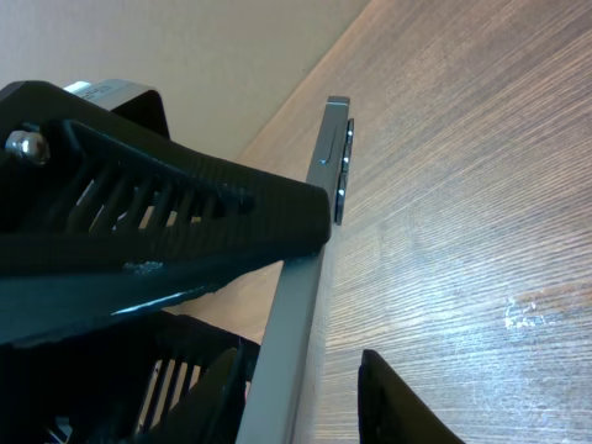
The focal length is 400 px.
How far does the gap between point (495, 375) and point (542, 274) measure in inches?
2.49

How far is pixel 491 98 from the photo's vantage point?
0.276 metres

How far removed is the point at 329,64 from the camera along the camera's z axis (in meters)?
0.517

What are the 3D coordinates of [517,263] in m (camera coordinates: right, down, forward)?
(0.129, 0.024, 0.230)

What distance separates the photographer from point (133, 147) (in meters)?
0.083

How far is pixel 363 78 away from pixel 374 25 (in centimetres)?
6.5

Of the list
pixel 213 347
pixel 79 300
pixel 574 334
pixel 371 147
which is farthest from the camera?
pixel 371 147

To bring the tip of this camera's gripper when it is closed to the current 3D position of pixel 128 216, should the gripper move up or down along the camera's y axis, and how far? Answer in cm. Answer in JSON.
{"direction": "up", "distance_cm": 3.6}

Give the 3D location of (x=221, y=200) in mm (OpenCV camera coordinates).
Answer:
(-15, -4, 81)

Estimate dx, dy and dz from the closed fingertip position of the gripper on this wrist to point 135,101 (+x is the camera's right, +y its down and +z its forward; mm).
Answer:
(-58, -77, 47)

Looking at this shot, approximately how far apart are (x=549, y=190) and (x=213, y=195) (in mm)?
216

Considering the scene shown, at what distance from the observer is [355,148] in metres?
0.414

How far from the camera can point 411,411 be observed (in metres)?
0.064

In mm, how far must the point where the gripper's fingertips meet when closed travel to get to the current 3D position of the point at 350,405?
259

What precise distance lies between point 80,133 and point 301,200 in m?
0.049

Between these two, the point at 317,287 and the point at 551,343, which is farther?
the point at 551,343

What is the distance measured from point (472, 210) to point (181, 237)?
244 millimetres

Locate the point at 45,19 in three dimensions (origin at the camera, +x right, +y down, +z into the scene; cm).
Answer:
(-31.6, -25.6, 50.3)

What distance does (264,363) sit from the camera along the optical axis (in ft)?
0.211

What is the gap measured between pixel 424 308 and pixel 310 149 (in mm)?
281

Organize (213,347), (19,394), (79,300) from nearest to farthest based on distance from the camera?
(79,300) → (19,394) → (213,347)

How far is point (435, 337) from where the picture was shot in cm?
26.7

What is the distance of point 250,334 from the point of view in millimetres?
520

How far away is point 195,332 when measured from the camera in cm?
14.6

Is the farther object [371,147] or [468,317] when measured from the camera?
[371,147]

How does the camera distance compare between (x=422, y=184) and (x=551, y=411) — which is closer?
(x=551, y=411)

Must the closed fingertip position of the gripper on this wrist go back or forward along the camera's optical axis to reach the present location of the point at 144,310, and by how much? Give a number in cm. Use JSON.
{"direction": "back", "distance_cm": 2.8}
